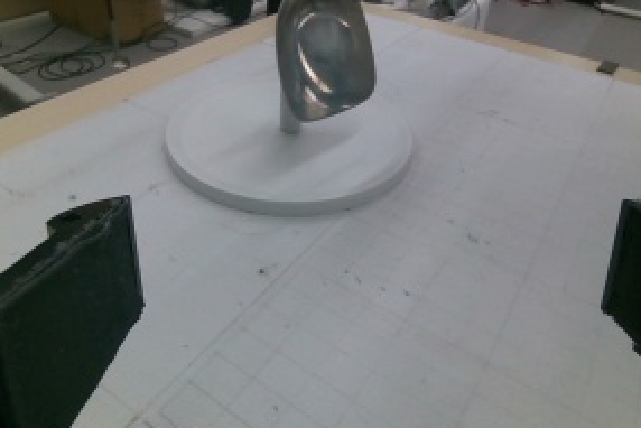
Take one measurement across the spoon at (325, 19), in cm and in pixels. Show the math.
Real span ≈ 6.1 cm
Opposite edges: (276, 28), (362, 14)
Span in the image = √((362 − 276)² + (28 − 14)²) = 87 px
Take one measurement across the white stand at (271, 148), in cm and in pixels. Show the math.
Real span ≈ 19.9 cm
Opposite edges: (166, 130), (404, 171)
Span in the image = √((404 − 166)² + (171 − 130)²) = 242 px
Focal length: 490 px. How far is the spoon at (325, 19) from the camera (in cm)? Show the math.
Distance = focal length × real span ÷ span in the image = 490 × 6.1 ÷ 87 = 34.4 cm
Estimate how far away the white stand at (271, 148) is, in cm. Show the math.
Distance = focal length × real span ÷ span in the image = 490 × 19.9 ÷ 242 = 40.3 cm
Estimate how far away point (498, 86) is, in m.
0.55
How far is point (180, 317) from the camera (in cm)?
27.2
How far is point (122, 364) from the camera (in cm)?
24.6
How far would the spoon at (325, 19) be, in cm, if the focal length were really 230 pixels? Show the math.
Distance = focal length × real span ÷ span in the image = 230 × 6.1 ÷ 87 = 16.1 cm
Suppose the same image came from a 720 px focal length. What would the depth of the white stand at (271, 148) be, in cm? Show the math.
Distance = focal length × real span ÷ span in the image = 720 × 19.9 ÷ 242 = 59.2 cm
